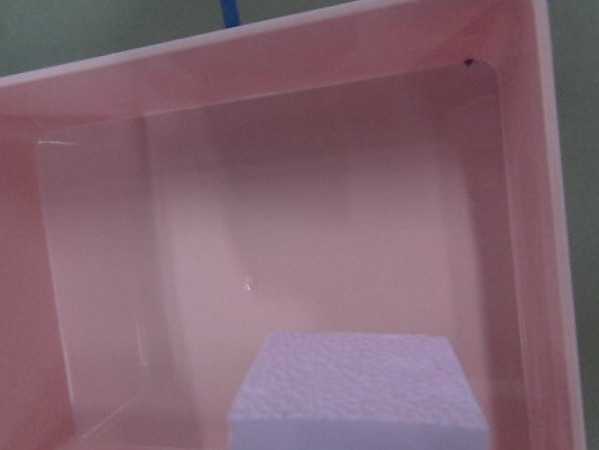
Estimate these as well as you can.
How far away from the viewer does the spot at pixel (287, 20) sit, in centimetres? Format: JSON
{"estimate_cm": 19.0}
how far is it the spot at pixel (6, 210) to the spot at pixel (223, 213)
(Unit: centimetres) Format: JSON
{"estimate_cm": 14.1}
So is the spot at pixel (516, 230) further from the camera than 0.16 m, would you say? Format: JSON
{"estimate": true}
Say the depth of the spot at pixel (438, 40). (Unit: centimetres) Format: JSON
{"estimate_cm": 22.5}
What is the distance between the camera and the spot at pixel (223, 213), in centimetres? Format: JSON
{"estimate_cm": 31.8}
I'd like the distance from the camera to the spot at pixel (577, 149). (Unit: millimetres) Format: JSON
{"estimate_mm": 255}
